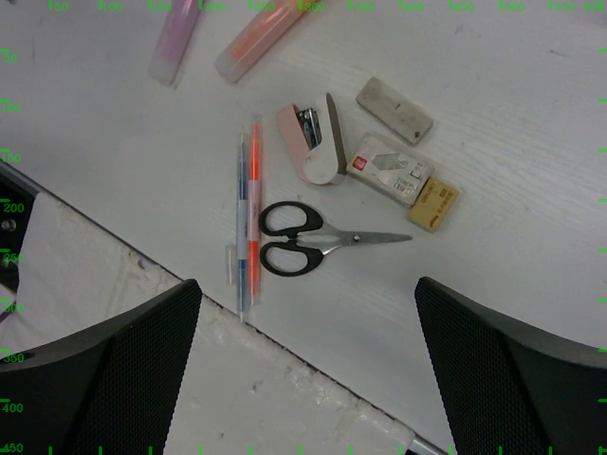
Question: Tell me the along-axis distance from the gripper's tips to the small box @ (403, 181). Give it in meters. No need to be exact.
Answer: 0.11 m.

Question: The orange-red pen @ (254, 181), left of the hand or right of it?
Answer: Left.

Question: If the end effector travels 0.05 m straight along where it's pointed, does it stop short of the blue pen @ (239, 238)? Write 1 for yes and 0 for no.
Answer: 1

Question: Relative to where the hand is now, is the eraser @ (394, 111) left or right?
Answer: Right.

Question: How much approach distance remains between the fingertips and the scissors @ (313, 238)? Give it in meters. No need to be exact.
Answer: 0.10 m.

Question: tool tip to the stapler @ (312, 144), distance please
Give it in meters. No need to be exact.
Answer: 0.14 m.

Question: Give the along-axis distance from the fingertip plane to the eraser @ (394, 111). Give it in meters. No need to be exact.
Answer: 0.15 m.

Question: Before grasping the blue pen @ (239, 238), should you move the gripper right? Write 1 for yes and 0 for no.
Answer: 0

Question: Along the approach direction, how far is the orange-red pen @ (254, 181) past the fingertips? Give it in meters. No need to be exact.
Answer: 0.14 m.

